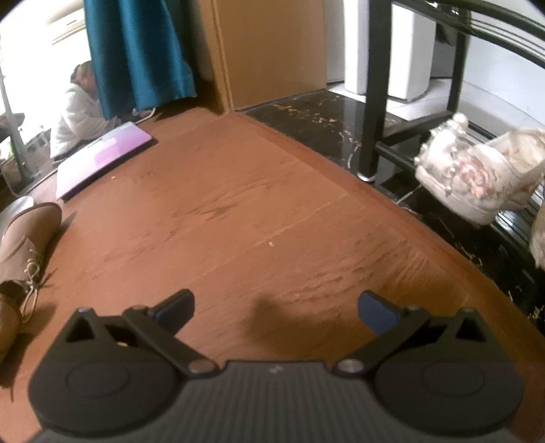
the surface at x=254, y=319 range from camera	22cm
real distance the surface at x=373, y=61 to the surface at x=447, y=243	23cm
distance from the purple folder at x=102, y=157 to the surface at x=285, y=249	51cm
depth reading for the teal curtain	44cm
